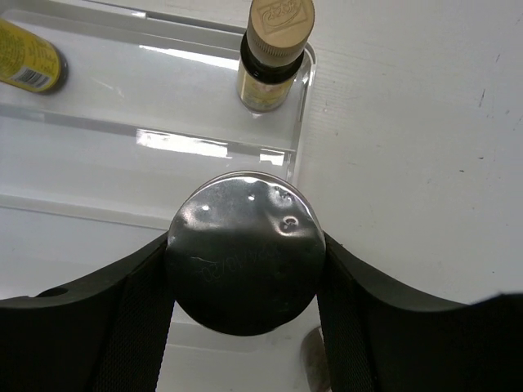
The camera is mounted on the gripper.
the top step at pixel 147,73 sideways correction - 9 cm to the left
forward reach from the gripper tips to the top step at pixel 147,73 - 18 cm
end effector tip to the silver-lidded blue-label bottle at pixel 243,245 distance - 3 cm
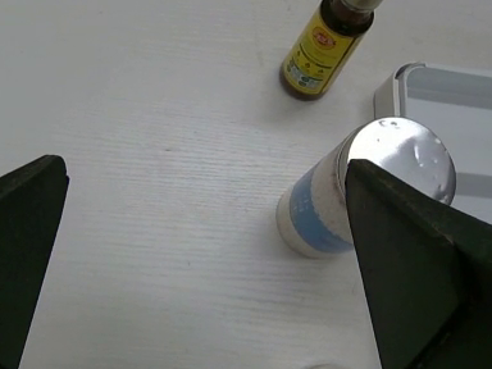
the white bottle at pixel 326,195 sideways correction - 6 cm to the right
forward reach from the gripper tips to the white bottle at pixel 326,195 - 6 cm
